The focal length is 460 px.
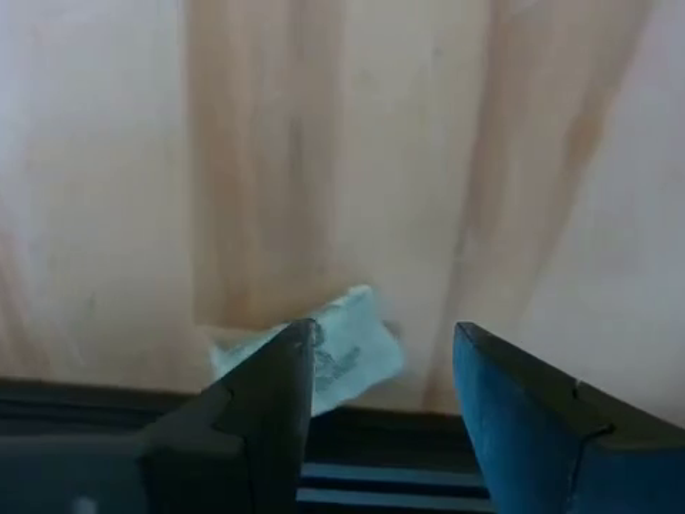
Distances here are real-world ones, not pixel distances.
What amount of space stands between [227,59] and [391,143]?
3.9 cm

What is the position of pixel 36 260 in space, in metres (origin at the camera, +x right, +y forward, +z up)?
(-0.079, 0.119, -0.001)

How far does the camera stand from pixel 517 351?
0.288 ft

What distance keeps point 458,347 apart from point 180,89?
81mm

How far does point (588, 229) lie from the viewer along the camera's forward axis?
115 mm

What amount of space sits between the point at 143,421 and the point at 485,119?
0.428 ft

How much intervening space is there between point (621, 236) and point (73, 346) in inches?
6.10

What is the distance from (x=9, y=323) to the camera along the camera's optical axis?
130 millimetres

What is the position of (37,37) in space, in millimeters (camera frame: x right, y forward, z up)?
(-60, 90, 43)

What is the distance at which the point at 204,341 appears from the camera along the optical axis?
0.442ft

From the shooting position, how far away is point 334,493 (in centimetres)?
14.9

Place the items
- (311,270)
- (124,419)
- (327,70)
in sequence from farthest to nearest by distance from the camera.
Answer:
(124,419)
(311,270)
(327,70)

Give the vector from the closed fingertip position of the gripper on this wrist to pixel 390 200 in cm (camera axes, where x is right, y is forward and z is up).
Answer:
(0.1, 0.2, 3.4)

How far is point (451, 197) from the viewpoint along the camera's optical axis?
111 mm

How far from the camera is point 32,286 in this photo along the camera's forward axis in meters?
0.12

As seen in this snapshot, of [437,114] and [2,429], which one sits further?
[2,429]

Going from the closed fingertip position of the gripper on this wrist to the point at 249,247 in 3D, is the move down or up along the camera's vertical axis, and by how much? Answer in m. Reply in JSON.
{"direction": "up", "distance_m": 0.022}

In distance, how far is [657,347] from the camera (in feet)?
0.46

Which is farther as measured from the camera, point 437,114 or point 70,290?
point 70,290

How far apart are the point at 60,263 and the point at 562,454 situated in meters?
0.12

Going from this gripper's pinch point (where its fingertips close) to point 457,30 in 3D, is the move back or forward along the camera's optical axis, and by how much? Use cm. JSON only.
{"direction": "back", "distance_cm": 1.8}

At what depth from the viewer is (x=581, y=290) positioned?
0.13 metres

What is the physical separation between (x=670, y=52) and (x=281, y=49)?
0.08 metres

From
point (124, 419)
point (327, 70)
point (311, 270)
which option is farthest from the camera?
point (124, 419)

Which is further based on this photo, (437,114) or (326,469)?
(326,469)

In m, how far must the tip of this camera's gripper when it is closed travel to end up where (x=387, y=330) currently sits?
0.02

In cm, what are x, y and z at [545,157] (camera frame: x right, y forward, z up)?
(4.6, 10.5, 2.3)
